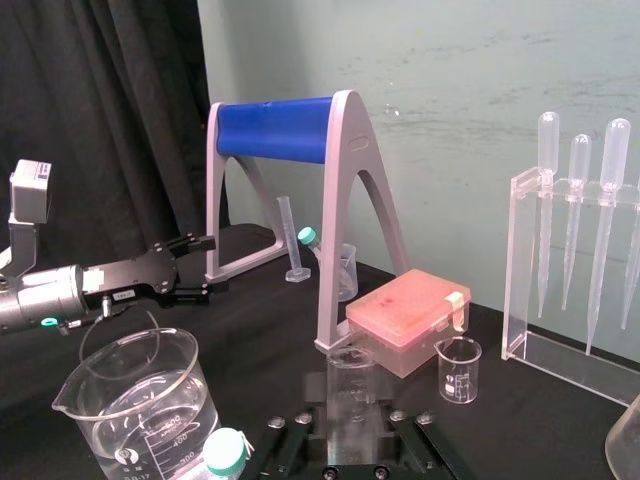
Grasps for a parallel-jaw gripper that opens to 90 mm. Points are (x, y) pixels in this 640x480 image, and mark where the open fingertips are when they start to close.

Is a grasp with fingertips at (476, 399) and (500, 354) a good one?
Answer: No

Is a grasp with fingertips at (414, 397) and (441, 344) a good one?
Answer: No

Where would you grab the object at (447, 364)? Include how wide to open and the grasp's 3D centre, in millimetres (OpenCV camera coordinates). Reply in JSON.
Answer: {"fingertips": [[424, 371], [493, 377]], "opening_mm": 61, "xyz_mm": [126, 120, 368]}

